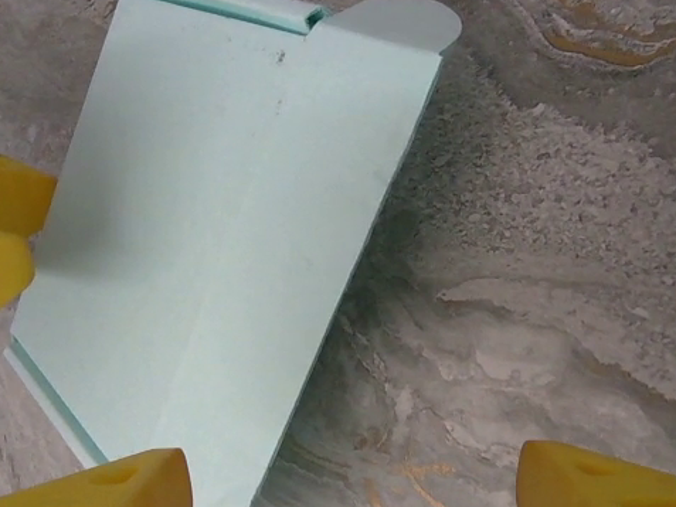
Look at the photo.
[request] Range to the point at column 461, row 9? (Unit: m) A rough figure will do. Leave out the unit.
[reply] 0.16
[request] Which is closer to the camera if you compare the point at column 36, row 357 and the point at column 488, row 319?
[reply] point at column 488, row 319
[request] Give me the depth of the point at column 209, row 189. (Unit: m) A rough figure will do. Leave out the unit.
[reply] 0.16
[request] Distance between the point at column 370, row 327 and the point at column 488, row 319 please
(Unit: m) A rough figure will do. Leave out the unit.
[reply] 0.04
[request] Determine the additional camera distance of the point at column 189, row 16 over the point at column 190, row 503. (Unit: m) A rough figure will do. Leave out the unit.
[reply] 0.08
